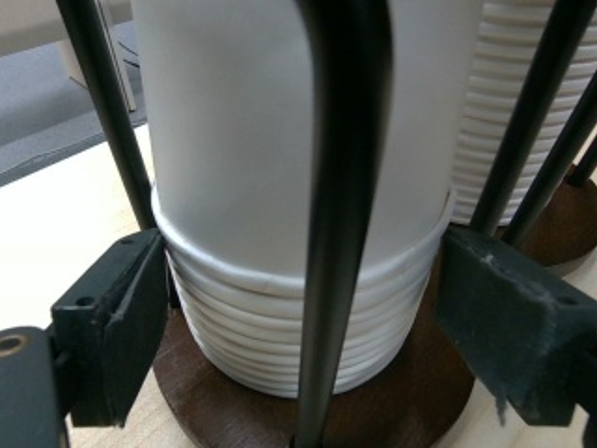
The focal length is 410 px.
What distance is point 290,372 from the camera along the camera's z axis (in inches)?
3.49

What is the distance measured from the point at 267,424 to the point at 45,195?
16.4cm

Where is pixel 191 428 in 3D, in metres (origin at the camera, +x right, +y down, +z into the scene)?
(-0.029, 0.055, 0.108)

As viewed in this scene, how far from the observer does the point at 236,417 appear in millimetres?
109

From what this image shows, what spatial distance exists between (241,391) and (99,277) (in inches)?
2.40

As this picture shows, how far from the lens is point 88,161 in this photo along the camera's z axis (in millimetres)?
217

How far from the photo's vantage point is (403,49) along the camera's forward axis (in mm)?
52

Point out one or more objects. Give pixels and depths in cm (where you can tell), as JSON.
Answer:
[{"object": "bottom cup rims", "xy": [249, 318], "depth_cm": 7.8}, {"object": "black wire rack", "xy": [342, 185]}]

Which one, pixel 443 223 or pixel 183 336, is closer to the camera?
pixel 443 223

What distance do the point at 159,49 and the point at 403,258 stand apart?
2.09 inches

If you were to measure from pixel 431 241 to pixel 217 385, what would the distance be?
74 mm

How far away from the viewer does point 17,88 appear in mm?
1761

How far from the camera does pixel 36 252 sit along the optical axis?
16.7 cm

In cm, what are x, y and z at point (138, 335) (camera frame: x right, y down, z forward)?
(-3.1, 2.1, 7.6)

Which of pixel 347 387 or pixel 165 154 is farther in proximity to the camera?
pixel 347 387

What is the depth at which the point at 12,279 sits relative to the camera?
156mm

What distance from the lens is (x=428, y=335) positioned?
0.129m

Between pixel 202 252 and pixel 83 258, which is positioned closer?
pixel 202 252
